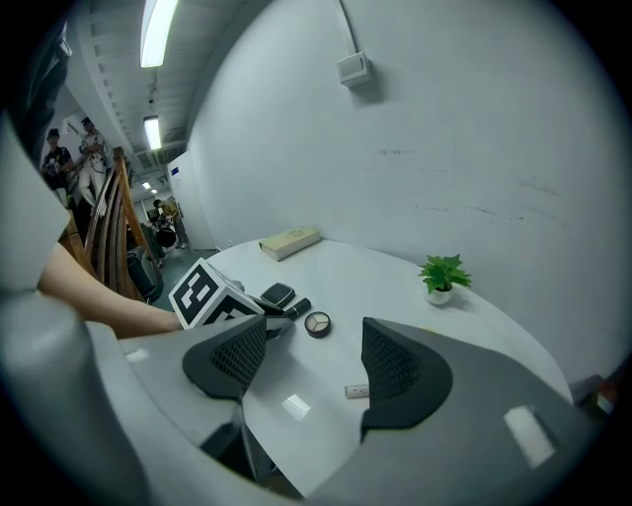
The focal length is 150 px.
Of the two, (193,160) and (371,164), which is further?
(193,160)

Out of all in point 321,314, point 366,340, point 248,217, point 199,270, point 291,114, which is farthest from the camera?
point 248,217

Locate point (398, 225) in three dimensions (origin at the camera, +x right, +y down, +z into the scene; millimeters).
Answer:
(252, -69, 423)

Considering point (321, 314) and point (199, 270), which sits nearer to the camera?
point (199, 270)

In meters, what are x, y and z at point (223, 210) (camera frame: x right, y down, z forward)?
(-1.049, -0.422, 1.510)

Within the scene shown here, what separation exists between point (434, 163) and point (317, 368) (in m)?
0.510

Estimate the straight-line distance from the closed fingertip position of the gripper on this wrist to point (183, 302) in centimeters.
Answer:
14.0

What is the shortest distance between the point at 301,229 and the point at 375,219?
1.077 feet

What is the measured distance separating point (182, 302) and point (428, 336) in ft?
0.700

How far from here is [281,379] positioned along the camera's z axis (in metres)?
0.185

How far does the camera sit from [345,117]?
377 mm

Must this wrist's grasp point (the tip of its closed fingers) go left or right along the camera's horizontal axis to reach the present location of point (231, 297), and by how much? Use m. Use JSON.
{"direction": "left", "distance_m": 0.078}

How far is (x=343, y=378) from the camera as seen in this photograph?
0.179 metres

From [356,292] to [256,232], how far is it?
0.967 metres

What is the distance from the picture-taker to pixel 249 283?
16.80 inches

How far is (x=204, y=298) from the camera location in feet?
0.404

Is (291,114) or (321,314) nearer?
(321,314)

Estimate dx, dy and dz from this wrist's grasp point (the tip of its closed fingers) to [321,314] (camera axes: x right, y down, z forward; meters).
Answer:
(0.017, 0.077, 0.170)

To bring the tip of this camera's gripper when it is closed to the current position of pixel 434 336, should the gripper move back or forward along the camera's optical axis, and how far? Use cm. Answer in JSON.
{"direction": "back", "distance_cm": 5.3}

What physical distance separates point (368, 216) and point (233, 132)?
108.6 cm

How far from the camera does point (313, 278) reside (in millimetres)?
416

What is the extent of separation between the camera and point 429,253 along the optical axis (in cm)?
38.7

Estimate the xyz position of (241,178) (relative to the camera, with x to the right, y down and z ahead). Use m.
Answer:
(-0.539, -0.503, 0.954)

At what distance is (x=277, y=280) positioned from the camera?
42.7 cm

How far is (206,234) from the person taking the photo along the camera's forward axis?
8.893 ft

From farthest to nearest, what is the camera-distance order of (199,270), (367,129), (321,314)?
(367,129) > (321,314) > (199,270)

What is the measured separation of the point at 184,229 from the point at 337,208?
4.050 metres
